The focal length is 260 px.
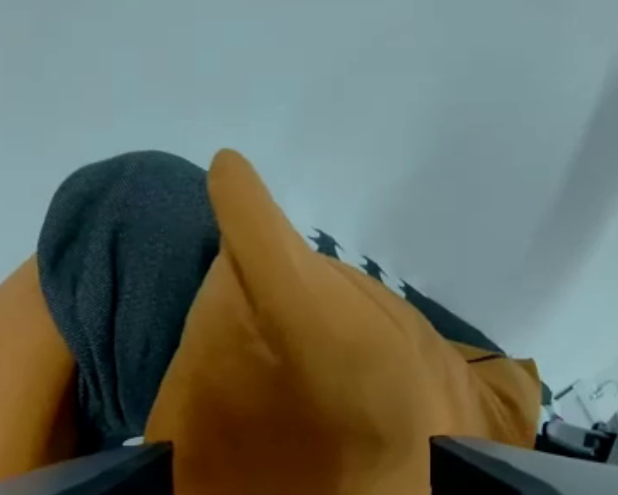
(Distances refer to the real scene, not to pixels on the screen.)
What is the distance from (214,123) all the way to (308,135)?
86mm

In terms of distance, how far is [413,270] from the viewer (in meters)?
0.347

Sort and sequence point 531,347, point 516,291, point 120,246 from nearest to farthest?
point 120,246
point 516,291
point 531,347

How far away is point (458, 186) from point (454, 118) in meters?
0.079

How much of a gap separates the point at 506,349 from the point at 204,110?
0.731 meters

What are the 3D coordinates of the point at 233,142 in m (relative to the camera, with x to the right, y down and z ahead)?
(-0.069, -0.100, 0.239)

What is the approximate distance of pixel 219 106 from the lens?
22.3 cm

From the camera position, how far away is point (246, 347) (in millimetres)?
110

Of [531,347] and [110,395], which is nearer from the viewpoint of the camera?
[110,395]

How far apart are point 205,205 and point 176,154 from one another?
2.51 inches

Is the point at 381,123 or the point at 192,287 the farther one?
the point at 381,123

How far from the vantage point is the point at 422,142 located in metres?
0.266

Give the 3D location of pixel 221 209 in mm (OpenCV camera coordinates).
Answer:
(-41, -19, 120)

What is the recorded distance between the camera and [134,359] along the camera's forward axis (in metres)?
0.197

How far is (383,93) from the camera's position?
9.39 inches

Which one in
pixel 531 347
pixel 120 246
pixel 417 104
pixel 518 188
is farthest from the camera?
pixel 531 347

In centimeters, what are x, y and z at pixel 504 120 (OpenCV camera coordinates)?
(22.1, -16.0, 26.0)

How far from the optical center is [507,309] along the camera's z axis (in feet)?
1.409

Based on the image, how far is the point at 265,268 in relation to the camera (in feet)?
0.386

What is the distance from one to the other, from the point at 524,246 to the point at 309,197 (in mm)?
356

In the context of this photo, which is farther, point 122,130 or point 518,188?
point 518,188

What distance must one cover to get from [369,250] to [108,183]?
280mm

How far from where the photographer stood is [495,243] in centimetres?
34.5
